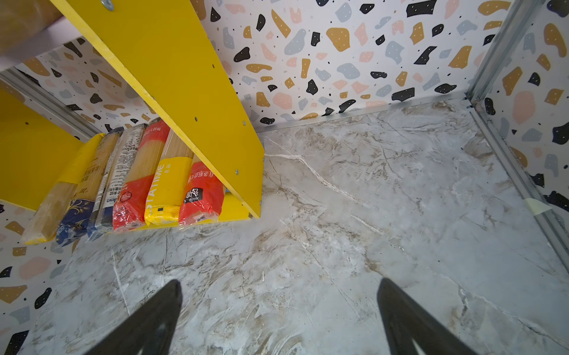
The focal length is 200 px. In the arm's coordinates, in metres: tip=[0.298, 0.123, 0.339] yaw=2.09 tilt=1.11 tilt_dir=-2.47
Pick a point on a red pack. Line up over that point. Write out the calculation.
Red pack: at (204, 196)
Where the gripper would land: (332, 316)
Offset right in the picture: about -0.165 m
Offset up in the picture: about 0.150 m
Picture right, in the arm's axes = (cos(yaw), sin(yaw)) = (cos(2.09), sin(2.09)) = (-0.496, 0.868)
Picture up, in the arm's axes = (-sin(yaw), cos(yaw)) = (-0.868, -0.496)
Move = offset right * picture right + offset up * picture up = -0.165 * (-0.496, 0.868) + 0.150 * (-0.868, -0.496) = (-0.048, -0.218) m
Target = tip + move = (0.298, 0.123) + (-0.048, -0.218) = (0.250, -0.095) m
Distance to move = sqrt((-0.048)^2 + (-0.218)^2) = 0.223 m
Lined up to begin with (within 0.02 m)? 0.223 >= 0.02, so no
